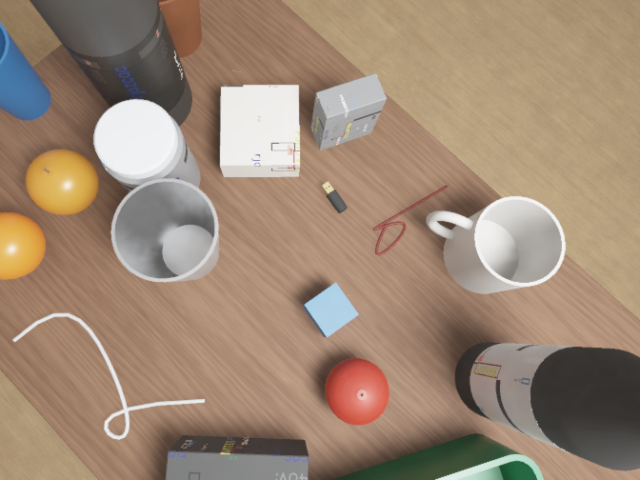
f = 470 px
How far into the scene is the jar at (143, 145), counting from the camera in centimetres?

About 39.1 cm.

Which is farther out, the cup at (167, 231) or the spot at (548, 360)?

The cup at (167, 231).

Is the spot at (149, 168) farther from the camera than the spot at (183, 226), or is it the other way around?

The spot at (183, 226).

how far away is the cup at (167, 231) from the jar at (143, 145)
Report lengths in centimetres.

About 12.0 cm.

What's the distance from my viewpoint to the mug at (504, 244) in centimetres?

About 52.3 cm.

